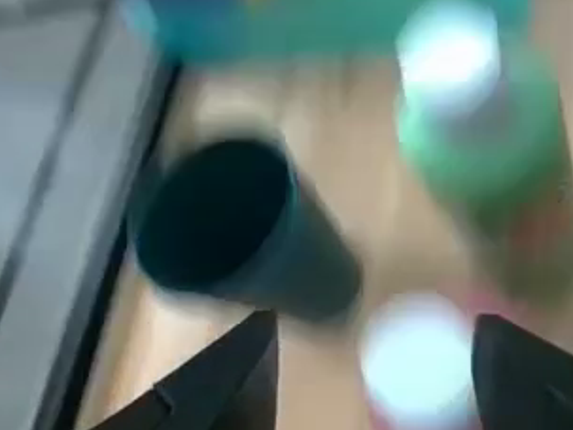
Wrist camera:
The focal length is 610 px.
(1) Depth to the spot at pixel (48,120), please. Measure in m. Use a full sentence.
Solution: Along the camera's viewing axis, the spot at pixel (48,120) is 2.017 metres out.
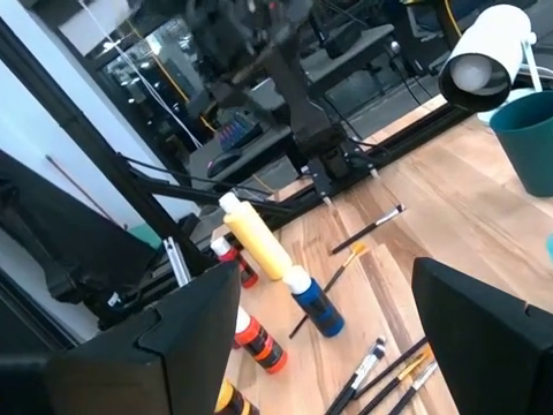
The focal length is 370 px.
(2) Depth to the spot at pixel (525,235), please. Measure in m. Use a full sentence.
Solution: Along the camera's viewing axis, the spot at pixel (525,235) is 0.407 metres out.
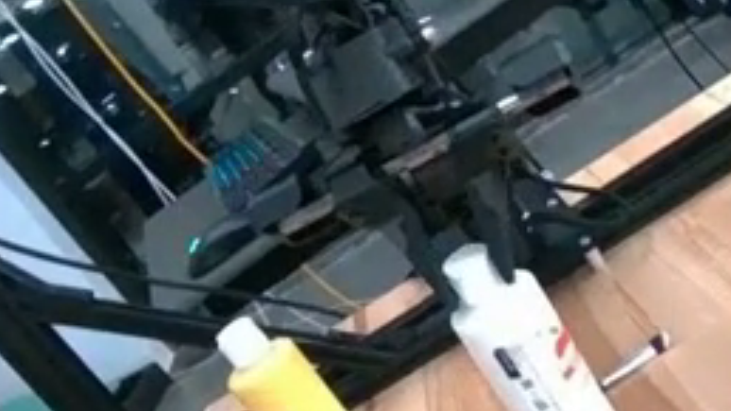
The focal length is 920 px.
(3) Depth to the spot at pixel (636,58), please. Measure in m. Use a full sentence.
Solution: Along the camera's viewing axis, the spot at pixel (636,58) is 3.679 metres out.
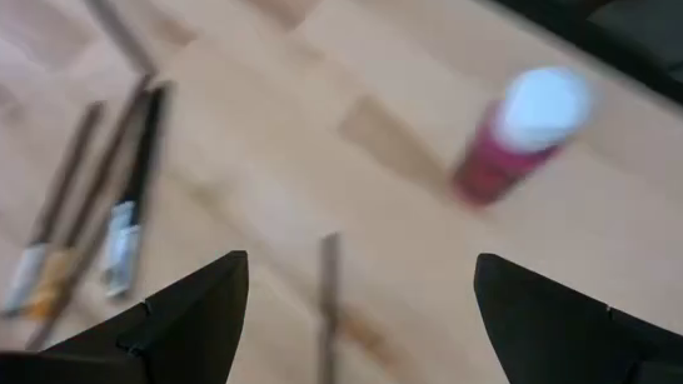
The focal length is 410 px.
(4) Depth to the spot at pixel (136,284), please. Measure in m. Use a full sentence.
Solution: Along the camera's viewing axis, the spot at pixel (136,284) is 0.248 metres out.
